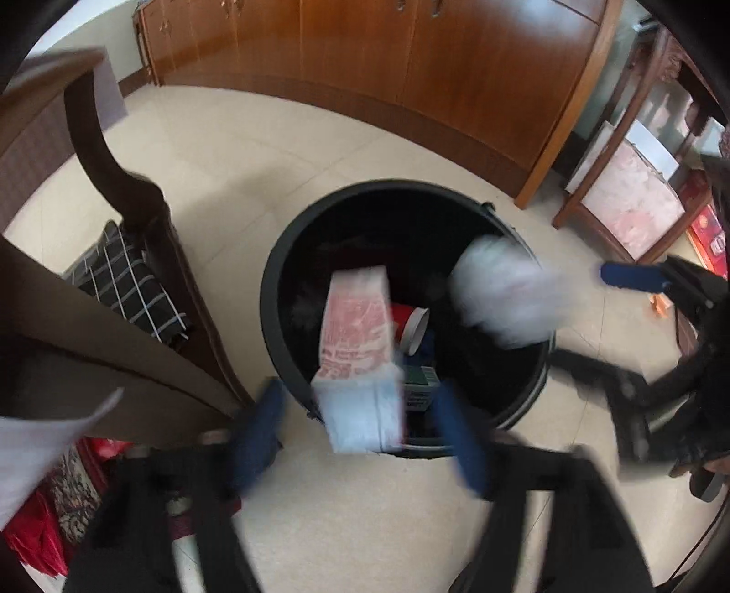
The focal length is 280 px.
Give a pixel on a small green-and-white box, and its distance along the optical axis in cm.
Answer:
(419, 388), 32.9 cm

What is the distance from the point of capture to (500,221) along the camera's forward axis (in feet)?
0.786

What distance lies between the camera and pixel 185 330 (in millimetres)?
322

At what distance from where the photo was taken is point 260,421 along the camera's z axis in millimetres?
90

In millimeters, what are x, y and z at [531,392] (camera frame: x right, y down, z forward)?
(128, 59, 169)

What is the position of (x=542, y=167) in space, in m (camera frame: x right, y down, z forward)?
(0.438, -0.339, 0.487)

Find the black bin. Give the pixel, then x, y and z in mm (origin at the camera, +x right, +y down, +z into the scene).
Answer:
(274, 255), at (-65, -44, 209)

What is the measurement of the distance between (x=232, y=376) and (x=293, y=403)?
108 mm

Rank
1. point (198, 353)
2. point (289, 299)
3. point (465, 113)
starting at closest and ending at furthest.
1. point (289, 299)
2. point (198, 353)
3. point (465, 113)

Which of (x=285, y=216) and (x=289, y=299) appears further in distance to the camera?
(x=285, y=216)

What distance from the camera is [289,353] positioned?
17.7cm

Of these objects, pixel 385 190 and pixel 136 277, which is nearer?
pixel 385 190

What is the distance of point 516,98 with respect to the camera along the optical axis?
403 millimetres

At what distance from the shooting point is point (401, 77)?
20.83 inches

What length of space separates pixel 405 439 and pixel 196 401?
14.8 cm

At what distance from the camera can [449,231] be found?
0.932ft

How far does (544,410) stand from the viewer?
398 millimetres

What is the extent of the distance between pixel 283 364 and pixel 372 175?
57.4 cm

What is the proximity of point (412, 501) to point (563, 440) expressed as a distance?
308mm
